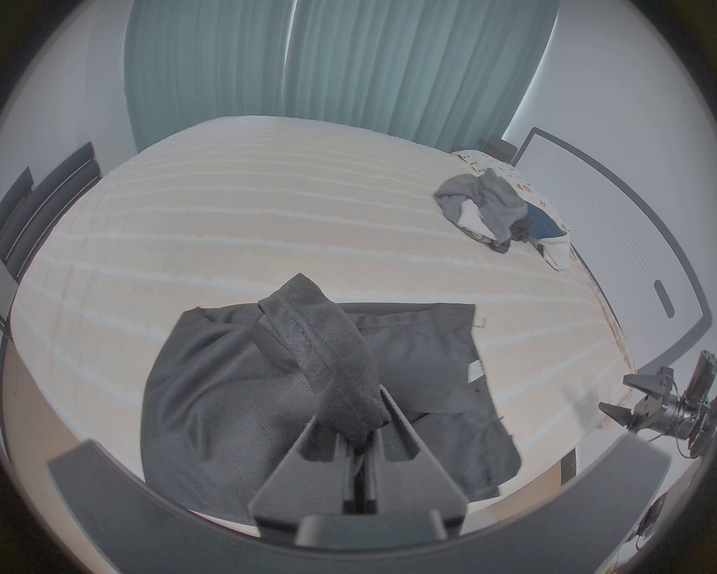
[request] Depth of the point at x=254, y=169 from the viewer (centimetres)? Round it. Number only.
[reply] 39
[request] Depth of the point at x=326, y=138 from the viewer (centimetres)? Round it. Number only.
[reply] 65
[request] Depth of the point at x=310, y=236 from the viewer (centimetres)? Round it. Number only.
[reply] 29
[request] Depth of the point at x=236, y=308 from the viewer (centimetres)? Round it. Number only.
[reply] 18
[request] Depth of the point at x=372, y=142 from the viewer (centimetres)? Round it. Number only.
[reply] 74
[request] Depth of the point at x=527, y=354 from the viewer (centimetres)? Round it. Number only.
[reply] 24
